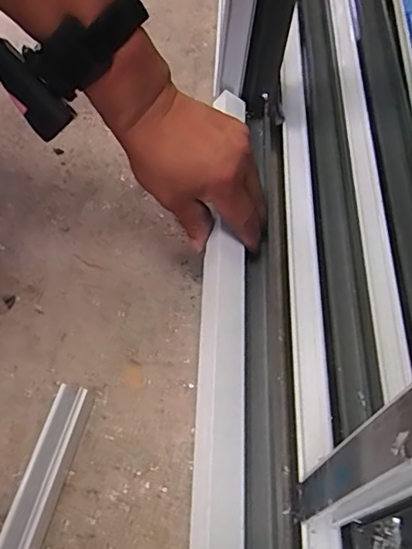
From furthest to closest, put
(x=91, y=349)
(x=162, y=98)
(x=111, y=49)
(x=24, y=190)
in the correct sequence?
(x=24, y=190) → (x=91, y=349) → (x=162, y=98) → (x=111, y=49)

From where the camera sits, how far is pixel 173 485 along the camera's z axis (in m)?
0.367

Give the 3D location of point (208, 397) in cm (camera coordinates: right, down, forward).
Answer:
(0.2, 8.0, 33.8)

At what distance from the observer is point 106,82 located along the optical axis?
0.336 metres

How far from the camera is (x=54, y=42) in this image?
325 mm

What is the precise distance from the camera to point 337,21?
1.944ft

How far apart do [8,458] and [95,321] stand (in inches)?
4.83

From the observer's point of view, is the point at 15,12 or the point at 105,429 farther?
the point at 105,429

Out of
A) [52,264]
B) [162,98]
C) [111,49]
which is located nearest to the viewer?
[111,49]

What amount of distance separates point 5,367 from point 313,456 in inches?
10.09

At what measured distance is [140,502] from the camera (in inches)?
14.34

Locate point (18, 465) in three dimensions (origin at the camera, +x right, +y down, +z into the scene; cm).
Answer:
(-13.8, 14.1, 38.8)

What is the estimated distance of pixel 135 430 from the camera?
1.282 feet

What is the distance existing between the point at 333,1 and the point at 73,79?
1.384 feet

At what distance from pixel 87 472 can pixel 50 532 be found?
44mm

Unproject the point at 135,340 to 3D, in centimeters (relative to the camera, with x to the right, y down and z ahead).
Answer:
(-5.8, 5.4, 43.0)

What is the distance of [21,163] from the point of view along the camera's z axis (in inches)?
22.31

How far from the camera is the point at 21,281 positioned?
1.556ft

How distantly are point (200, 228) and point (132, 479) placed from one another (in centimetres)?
19.2

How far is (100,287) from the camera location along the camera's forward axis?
1.515 ft

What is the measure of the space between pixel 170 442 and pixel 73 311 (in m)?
0.144

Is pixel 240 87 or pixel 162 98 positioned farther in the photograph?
pixel 240 87

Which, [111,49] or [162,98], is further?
[162,98]
